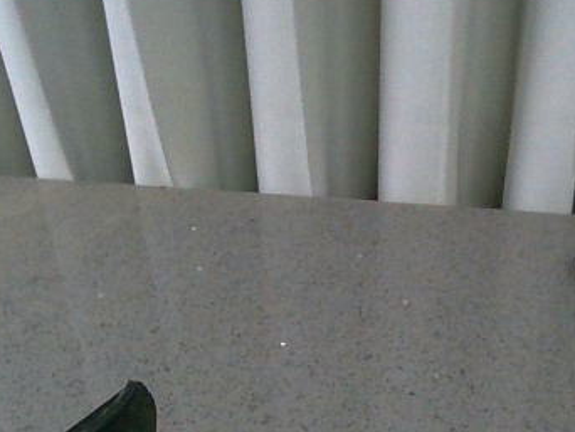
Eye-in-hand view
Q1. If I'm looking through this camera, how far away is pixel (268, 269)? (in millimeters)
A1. 596

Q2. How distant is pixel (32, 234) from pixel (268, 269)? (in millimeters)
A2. 247

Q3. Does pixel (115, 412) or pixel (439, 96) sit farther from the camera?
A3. pixel (439, 96)

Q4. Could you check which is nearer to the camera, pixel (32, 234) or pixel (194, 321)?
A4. pixel (194, 321)

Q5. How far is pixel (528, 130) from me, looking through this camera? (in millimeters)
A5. 640

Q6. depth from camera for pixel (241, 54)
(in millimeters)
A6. 684

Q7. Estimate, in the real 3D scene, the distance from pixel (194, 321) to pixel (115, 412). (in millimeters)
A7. 445

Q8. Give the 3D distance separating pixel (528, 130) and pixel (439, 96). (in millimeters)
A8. 96

